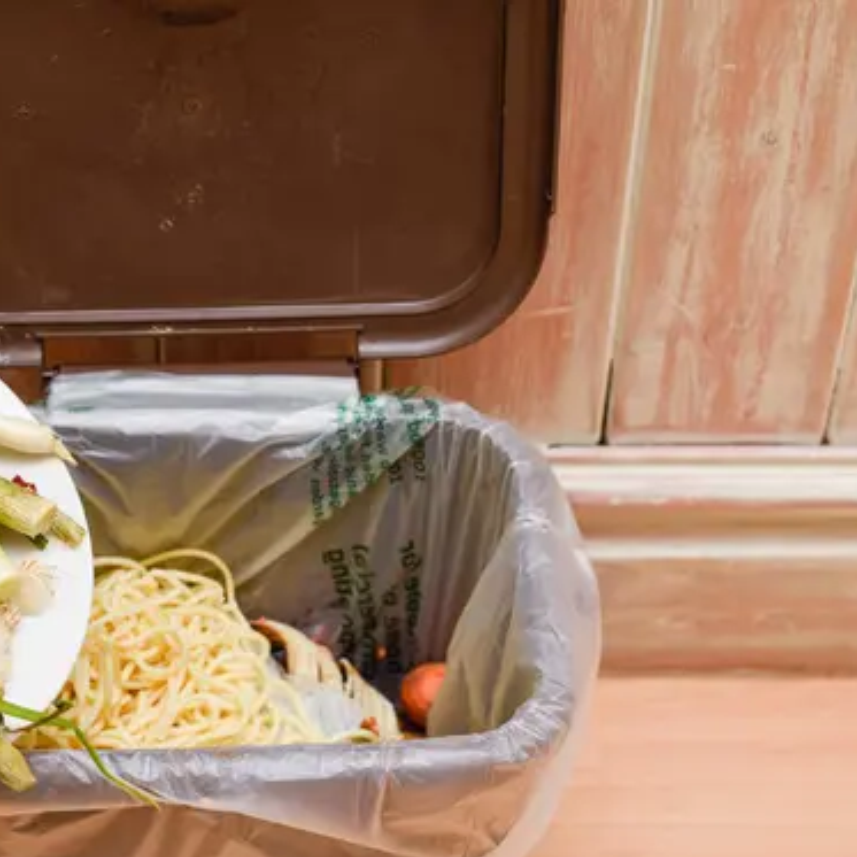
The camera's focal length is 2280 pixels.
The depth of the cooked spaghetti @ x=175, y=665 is 786 mm.
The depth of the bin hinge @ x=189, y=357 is 841 mm.
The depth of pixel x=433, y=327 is 804 mm.
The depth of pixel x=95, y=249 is 790 mm.
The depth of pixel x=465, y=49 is 761 mm.
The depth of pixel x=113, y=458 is 807 mm.
